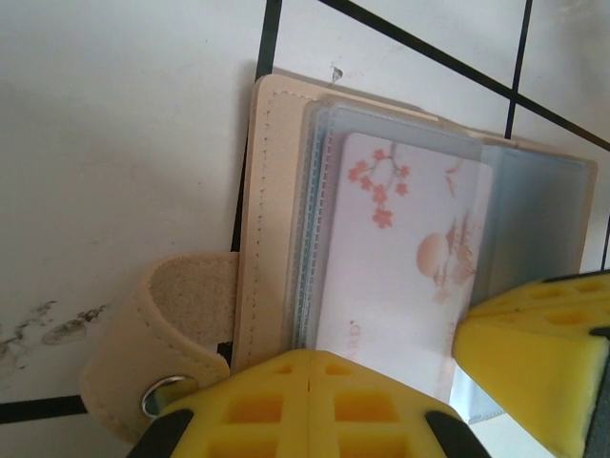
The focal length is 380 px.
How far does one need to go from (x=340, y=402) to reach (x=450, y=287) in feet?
0.20

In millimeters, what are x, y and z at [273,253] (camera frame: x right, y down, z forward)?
(-7, 5, 88)

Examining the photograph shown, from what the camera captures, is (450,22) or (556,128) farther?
(556,128)

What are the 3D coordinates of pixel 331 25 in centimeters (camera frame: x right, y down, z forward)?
(0.7, -5.3, 9.6)

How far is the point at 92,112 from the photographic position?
71 millimetres

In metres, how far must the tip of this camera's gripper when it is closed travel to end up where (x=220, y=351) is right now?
0.02

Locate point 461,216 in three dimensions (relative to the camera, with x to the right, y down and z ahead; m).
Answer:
(0.048, -0.005, 0.114)

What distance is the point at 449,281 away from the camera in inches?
4.49

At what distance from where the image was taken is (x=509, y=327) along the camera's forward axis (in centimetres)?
10.5

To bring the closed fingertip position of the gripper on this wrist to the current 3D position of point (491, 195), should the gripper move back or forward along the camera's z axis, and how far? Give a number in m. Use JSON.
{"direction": "forward", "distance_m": 0.028}

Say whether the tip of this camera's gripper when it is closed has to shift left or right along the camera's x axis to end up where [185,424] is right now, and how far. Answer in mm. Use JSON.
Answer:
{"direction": "left", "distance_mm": 20}

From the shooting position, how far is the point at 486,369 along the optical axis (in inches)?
4.31

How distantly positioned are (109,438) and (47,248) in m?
0.04

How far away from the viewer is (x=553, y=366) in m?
0.09

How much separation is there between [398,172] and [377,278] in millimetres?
29

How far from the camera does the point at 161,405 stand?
6.9 centimetres

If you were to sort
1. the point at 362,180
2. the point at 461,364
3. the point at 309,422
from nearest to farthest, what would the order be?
the point at 309,422 < the point at 362,180 < the point at 461,364

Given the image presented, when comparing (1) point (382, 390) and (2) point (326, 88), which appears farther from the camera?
(2) point (326, 88)

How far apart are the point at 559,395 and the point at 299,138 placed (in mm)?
89

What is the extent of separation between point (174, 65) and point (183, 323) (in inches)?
2.14

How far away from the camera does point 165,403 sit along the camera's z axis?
0.227 ft

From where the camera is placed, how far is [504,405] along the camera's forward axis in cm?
10.5

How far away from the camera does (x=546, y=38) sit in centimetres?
14.6

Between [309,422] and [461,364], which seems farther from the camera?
[461,364]

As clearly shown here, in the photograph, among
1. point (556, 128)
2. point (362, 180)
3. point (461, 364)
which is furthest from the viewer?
point (556, 128)

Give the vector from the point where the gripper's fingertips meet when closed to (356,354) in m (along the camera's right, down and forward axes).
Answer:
(0.013, -0.001, 0.007)
